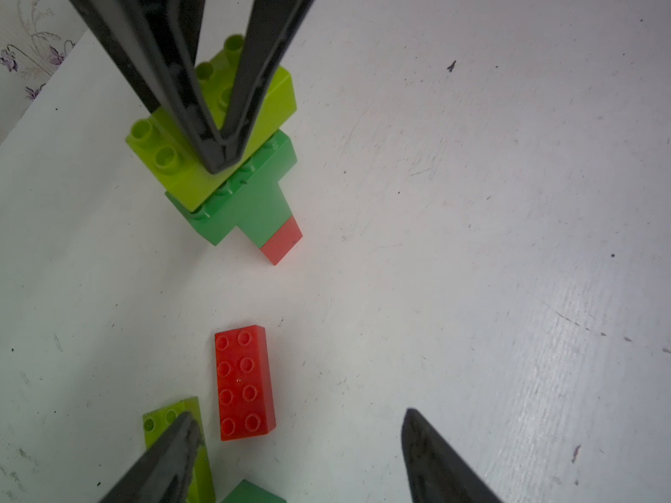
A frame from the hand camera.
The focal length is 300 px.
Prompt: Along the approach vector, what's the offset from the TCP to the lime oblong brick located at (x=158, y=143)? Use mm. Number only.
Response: 41

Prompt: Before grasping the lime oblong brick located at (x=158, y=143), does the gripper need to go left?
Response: yes

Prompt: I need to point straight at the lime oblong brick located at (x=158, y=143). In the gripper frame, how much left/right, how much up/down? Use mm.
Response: left: 47, up: 76

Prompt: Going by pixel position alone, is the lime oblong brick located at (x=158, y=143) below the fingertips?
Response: no

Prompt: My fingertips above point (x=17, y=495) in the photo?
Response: yes

